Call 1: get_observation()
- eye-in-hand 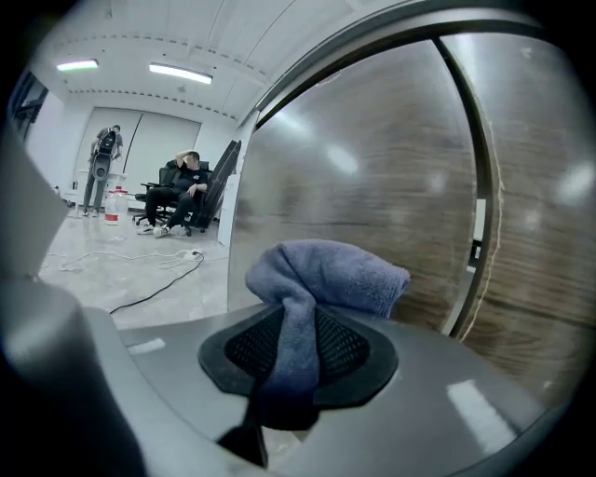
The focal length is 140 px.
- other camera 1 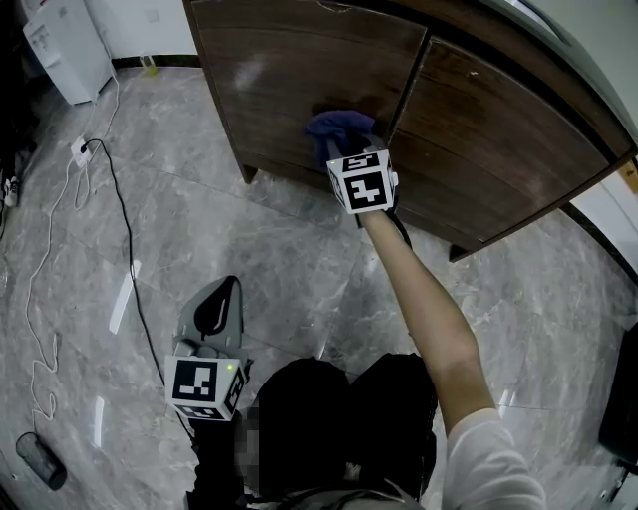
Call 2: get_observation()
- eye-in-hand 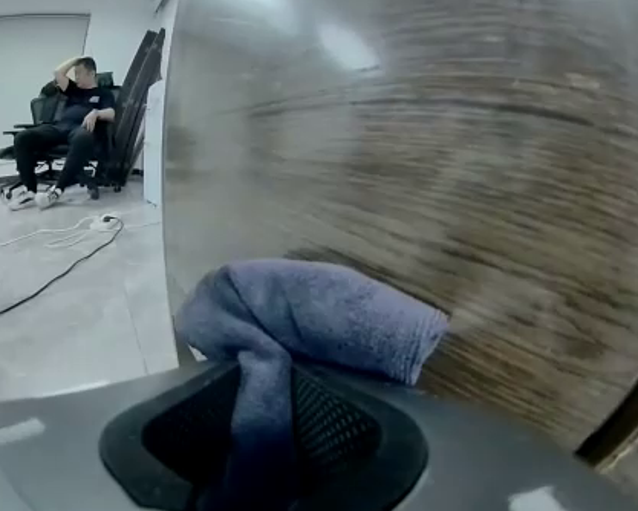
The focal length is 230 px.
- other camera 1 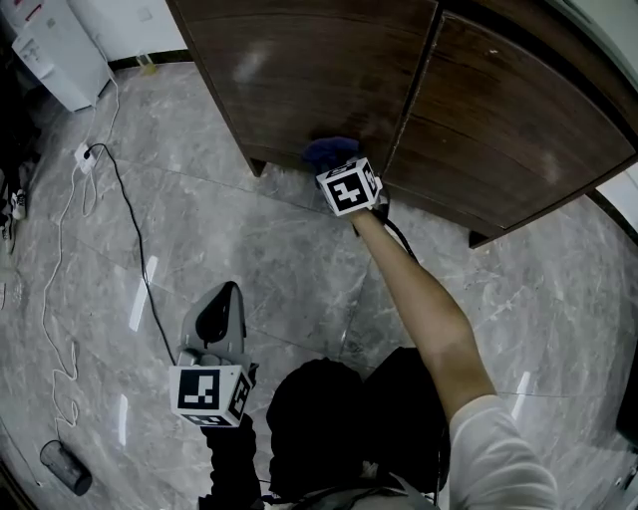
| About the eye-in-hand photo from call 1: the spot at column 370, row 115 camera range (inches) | 3.2 |
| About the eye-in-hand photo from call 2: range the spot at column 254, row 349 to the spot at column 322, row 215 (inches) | 2.6 |
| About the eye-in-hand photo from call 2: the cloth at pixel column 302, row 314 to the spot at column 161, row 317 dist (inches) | 19.5 |
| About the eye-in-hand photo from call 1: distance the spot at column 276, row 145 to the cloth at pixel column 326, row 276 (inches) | 7.6 |
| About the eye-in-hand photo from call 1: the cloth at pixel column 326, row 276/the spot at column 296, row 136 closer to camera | cloth at pixel column 326, row 276 |
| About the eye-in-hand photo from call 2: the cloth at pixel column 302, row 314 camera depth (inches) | 3.9 |
